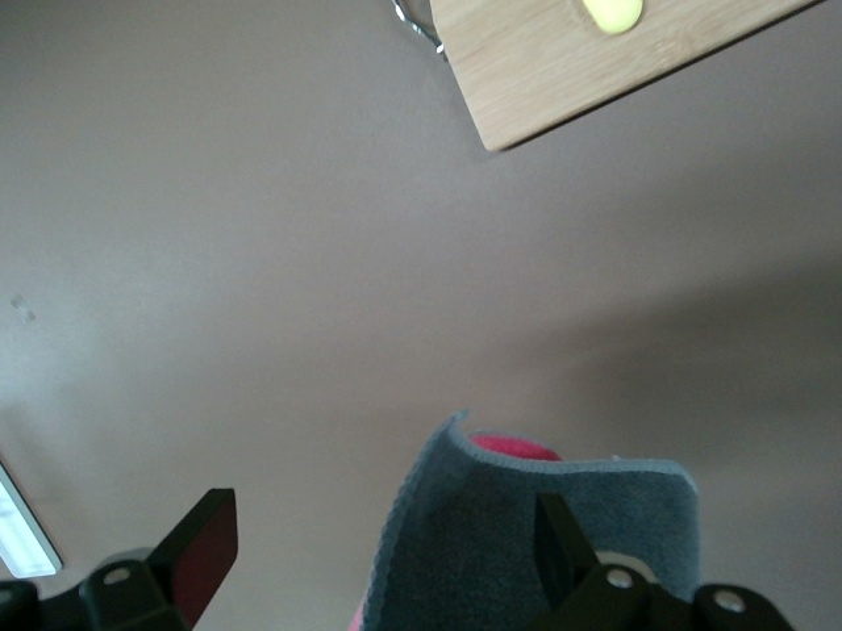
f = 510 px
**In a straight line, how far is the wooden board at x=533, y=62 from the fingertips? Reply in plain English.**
Something like 9.4 inches.

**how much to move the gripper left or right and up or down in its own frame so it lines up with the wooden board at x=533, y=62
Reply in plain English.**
Shift 2.8 inches right and 7.3 inches up.

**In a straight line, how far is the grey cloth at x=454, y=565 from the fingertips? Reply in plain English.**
Something like 1.3 inches.

